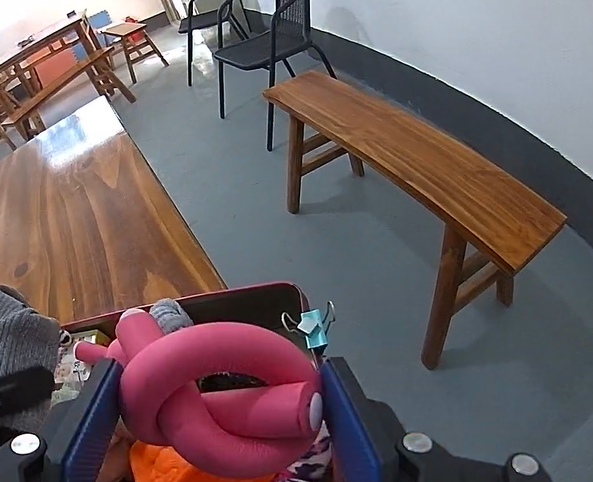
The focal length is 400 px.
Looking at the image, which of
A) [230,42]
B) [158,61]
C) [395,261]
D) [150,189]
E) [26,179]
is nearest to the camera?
[150,189]

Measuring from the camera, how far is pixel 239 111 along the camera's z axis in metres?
2.119

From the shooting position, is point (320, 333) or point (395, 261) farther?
point (395, 261)

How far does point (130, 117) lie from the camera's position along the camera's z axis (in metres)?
2.416

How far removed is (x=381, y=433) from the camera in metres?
0.082

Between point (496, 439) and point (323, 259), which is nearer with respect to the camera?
point (496, 439)

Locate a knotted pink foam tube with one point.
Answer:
[222, 392]

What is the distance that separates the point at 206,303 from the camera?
265mm

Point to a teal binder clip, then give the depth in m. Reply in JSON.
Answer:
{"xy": [310, 323], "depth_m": 0.228}

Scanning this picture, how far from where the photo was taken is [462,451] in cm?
83.4

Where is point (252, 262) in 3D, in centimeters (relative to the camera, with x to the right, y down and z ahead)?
(-15.3, 7.6, 137.4)

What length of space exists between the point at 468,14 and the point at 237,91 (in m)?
1.506

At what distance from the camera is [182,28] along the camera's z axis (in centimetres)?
236.3

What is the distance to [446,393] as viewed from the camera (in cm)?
95.0

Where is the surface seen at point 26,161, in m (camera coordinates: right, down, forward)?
(-0.535, -0.173, 0.653)

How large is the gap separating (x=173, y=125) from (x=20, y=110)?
107.9 cm

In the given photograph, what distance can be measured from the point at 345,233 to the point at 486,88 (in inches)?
31.23

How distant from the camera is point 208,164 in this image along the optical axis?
5.983ft

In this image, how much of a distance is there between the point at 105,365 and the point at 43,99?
2680 mm
